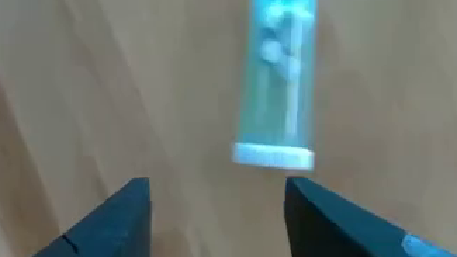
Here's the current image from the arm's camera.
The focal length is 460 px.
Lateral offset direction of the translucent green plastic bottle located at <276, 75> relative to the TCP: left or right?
right
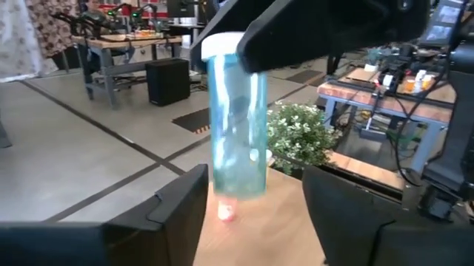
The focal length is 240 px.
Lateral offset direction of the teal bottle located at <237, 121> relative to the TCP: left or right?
left
